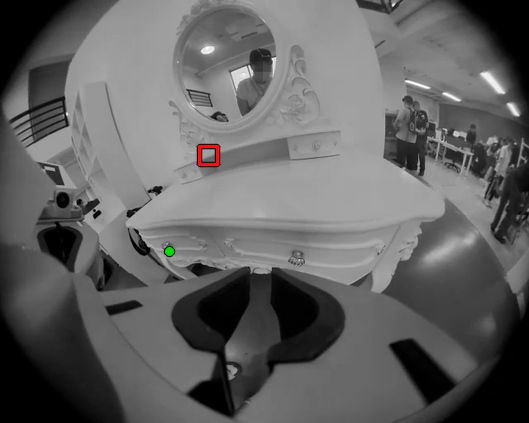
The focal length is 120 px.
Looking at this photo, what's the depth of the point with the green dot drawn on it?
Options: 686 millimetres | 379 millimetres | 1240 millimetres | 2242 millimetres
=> 379 millimetres
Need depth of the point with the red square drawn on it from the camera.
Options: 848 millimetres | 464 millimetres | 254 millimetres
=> 464 millimetres
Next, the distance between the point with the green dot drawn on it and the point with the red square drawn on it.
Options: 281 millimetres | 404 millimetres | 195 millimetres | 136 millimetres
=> 404 millimetres
